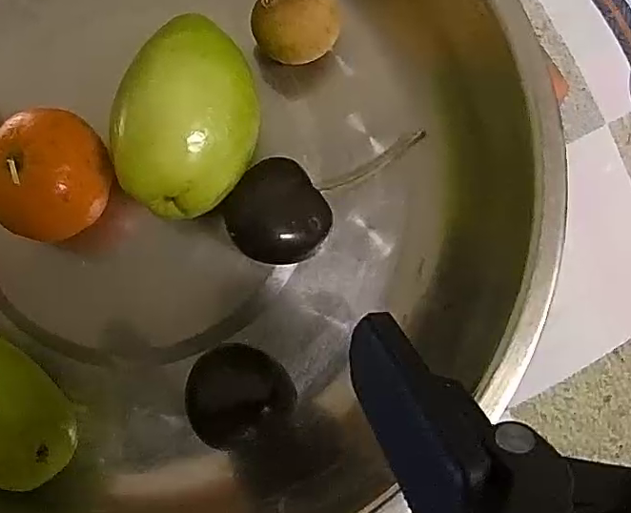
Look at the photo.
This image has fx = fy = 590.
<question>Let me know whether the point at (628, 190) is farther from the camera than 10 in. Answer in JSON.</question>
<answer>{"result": false}</answer>
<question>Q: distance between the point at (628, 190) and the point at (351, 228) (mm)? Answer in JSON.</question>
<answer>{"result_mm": 92}</answer>
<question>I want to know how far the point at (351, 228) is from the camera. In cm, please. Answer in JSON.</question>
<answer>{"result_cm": 16.4}</answer>
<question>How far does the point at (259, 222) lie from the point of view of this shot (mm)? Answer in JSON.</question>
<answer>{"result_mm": 144}</answer>
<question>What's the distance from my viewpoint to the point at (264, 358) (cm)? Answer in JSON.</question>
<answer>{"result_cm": 14.5}</answer>
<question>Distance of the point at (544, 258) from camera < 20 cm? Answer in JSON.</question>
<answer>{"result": true}</answer>
